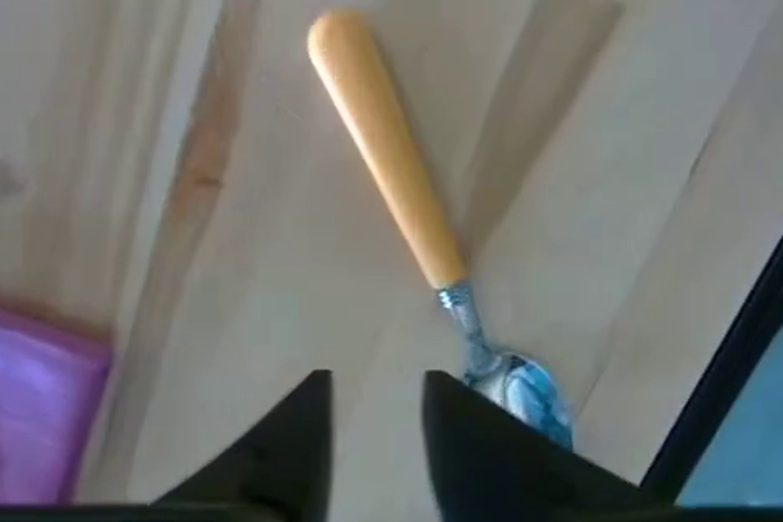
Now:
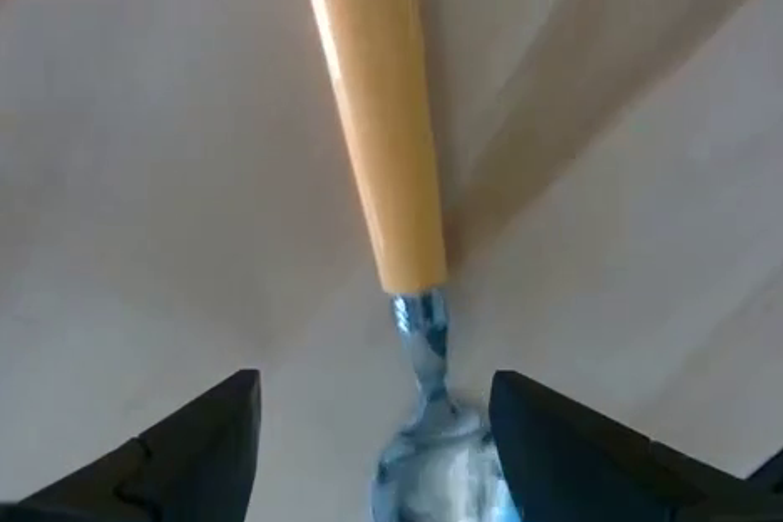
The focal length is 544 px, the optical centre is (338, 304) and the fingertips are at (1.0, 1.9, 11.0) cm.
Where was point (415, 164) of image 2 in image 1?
[432, 215]
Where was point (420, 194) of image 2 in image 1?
[439, 230]
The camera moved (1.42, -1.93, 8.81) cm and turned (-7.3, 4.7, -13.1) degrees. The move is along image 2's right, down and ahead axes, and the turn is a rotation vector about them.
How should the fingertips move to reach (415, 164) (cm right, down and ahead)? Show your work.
Same point in image 1: (432, 215)
Lens distortion: small
Without the rotation = (432, 215) rotated by (7.3, -4.7, 13.1) degrees = (415, 163)
Shift in y = 163 − 164 = -1 px, too small to triangulate
Estimated depth ≈ 10.2 cm
Right of the camera = (x − centre x) × depth / focal length = (415 − 338) × 10.2 / 544 = 1.4 cm
Down from the camera = (y − centre y) × depth / focal length = (164 − 304) × 10.2 / 544 = -2.6 cm
From the fingertips = (right, down, depth) − fingertips = (1.4, -2.6, 10.2) − (1.0, 1.9, 11.0) = (0.4, -4.5, -0.8) cm
Is that point where the fingertips would close? no
